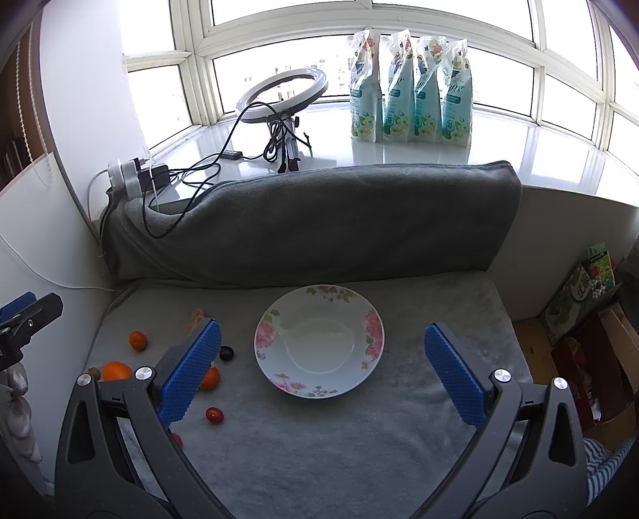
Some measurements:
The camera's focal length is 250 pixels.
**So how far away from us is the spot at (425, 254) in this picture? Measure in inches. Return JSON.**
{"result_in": 15}

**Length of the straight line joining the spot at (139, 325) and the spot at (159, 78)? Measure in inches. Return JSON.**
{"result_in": 36}

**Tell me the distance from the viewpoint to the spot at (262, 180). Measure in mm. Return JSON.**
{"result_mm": 323}

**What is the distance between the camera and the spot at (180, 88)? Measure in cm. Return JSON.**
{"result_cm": 78}

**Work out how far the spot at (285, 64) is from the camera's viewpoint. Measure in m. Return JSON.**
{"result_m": 0.82}

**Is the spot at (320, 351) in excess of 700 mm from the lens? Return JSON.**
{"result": false}

